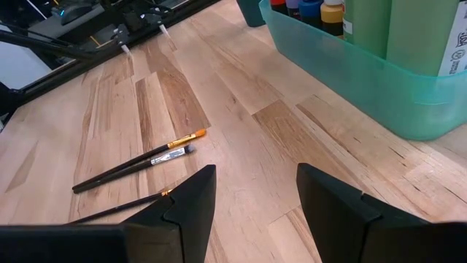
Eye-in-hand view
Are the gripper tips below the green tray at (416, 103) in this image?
yes

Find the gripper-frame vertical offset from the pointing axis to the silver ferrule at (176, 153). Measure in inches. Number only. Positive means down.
2.3

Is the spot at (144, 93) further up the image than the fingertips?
yes

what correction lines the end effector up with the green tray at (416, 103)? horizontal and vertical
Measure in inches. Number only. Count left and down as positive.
-4.1, -0.8

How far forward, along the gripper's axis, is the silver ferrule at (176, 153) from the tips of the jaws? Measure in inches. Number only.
5.5

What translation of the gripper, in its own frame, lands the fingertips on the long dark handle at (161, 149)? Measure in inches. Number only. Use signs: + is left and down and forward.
3.9, 2.3, 6.0

